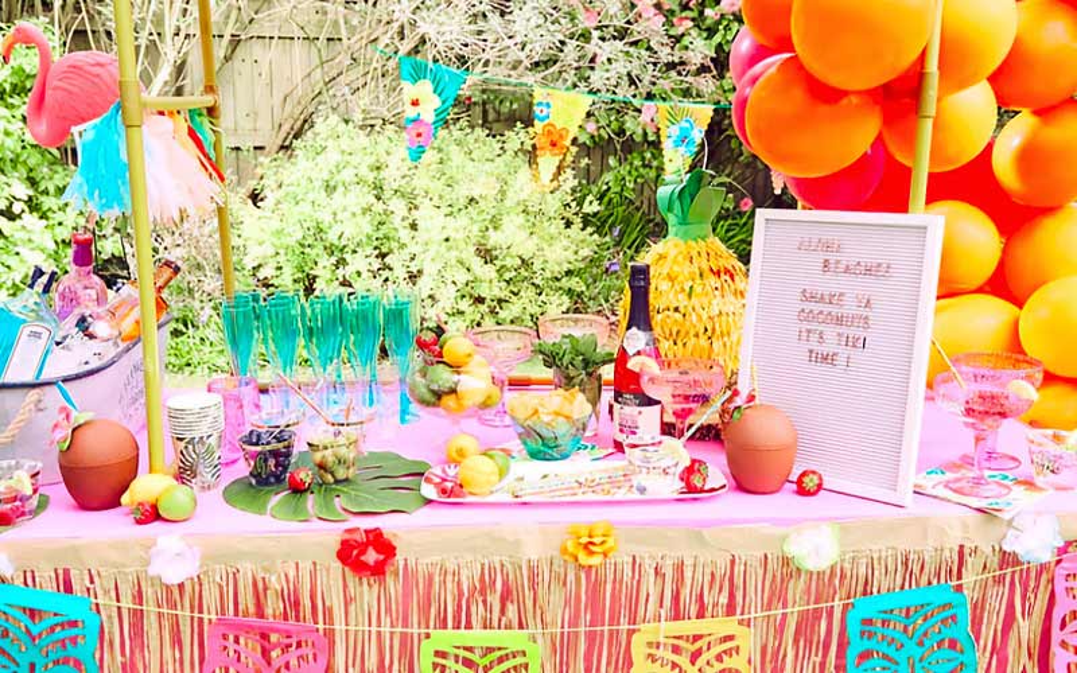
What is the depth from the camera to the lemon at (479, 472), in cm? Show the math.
Edge pixels: (457, 476), (500, 476)
True span across the view: about 5.7 cm
Span in pixels = 500 - 457 = 43 px
Focal length: about 890 px
Depth = focal length * true span / span in pixels = 890 * 5.7 / 43 = 118.0 cm
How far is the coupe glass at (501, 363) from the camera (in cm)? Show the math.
Edge pixels: (497, 325), (507, 426)
True span across the view: about 16.5 cm
Span in pixels = sqrt((507 - 497)^2 + (426 - 325)^2) = 101 px
Depth = focal length * true span / span in pixels = 890 * 16.5 / 101 = 145.4 cm
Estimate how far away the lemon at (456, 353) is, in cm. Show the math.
Edge pixels: (441, 351), (475, 351)
True span across the view: about 5.2 cm
Span in pixels = 475 - 441 = 34 px
Depth = focal length * true span / span in pixels = 890 * 5.2 / 34 = 136.1 cm
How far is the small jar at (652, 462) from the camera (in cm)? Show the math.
Edge pixels: (625, 459), (689, 459)
True span across the view: about 8.6 cm
Span in pixels = 689 - 625 = 64 px
Depth = focal length * true span / span in pixels = 890 * 8.6 / 64 = 119.6 cm
